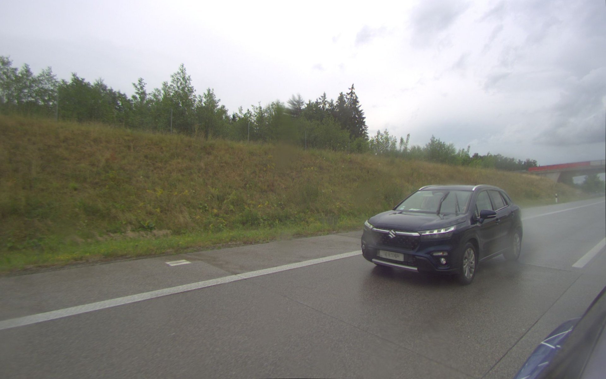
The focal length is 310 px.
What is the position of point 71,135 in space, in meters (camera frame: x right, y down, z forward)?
(-9.65, -2.07, 13.30)

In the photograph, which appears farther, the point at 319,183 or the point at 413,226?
the point at 319,183

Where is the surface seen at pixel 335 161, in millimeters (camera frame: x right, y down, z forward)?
(2672, -1752, 23117)

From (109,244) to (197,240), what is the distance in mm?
2244

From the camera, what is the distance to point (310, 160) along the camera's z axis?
21.3 metres

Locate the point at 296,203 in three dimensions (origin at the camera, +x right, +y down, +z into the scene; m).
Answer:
(-0.11, 0.87, 15.84)

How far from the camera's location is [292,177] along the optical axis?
18.0 meters

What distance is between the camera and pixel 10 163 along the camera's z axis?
34.2ft

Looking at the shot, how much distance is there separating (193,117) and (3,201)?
10990 mm

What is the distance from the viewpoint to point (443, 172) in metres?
33.1

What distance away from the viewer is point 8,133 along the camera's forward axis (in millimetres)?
11873

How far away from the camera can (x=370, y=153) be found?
28615 millimetres

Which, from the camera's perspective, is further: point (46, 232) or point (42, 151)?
point (42, 151)

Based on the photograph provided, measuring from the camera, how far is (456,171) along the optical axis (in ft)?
121

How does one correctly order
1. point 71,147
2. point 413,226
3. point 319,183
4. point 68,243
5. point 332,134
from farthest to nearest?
point 332,134 > point 319,183 > point 71,147 > point 68,243 > point 413,226

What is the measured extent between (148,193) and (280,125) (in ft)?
41.7

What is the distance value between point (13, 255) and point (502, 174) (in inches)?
2123

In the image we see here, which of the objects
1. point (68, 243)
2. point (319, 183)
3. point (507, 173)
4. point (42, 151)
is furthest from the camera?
point (507, 173)

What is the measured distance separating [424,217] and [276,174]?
13012 mm

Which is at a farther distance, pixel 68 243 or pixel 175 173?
pixel 175 173

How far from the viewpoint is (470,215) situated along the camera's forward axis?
5079mm

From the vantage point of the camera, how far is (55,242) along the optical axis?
8387 mm

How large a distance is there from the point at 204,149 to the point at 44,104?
7.95 metres
